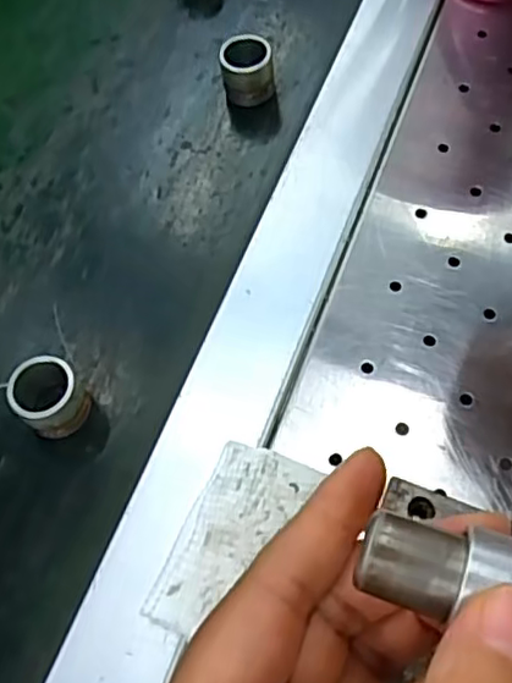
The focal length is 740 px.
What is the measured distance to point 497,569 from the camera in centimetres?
15.9

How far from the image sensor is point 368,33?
0.364m

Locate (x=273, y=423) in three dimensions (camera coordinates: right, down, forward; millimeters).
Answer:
(7, 31, 278)

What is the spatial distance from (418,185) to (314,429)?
0.879 ft

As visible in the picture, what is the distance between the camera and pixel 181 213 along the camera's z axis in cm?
32.7

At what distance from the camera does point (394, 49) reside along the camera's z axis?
1.158 ft

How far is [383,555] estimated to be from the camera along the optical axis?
6.45 inches

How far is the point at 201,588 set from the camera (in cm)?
24.6

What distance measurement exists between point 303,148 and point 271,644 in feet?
0.752

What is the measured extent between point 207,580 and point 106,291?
129mm

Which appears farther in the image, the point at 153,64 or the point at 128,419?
the point at 153,64

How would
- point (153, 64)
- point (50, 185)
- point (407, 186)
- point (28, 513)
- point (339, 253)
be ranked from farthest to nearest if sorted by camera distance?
1. point (407, 186)
2. point (153, 64)
3. point (50, 185)
4. point (339, 253)
5. point (28, 513)

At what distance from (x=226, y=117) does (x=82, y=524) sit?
0.198 metres

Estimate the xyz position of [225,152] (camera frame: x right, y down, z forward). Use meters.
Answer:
(-0.014, -0.088, 0.342)

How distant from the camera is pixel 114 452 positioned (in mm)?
281

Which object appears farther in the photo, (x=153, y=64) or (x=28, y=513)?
(x=153, y=64)

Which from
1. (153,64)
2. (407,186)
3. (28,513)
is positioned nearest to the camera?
(28,513)

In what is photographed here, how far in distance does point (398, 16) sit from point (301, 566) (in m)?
0.297

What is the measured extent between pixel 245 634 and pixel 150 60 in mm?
307

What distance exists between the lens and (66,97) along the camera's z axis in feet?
1.201

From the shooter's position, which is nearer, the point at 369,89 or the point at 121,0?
the point at 369,89

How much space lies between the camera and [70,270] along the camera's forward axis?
320 mm

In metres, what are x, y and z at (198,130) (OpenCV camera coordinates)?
(-0.027, -0.101, 0.350)
